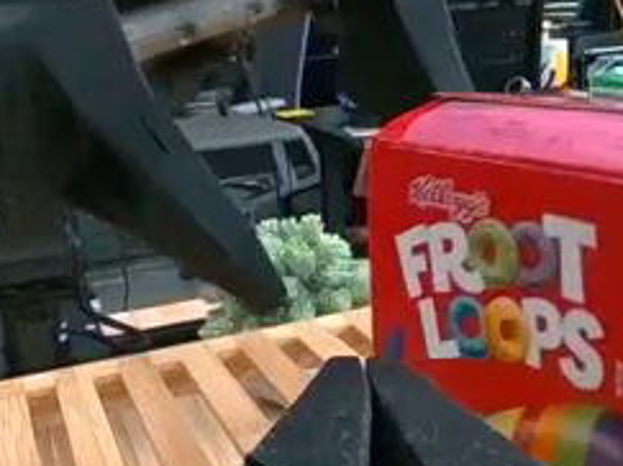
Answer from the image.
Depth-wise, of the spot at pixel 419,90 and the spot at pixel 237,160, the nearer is the spot at pixel 419,90.
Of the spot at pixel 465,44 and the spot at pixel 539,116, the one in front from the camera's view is the spot at pixel 539,116.
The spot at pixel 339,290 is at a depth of 25.0 in.
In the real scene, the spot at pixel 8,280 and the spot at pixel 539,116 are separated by 24.5 in, point to point.
